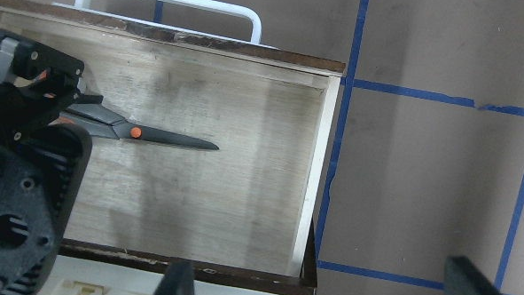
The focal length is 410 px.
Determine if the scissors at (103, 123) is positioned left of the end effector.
Yes
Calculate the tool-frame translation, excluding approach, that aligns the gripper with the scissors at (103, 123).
Left by 18.8 centimetres, up by 2.9 centimetres
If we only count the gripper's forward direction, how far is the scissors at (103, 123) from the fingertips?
23.5 centimetres
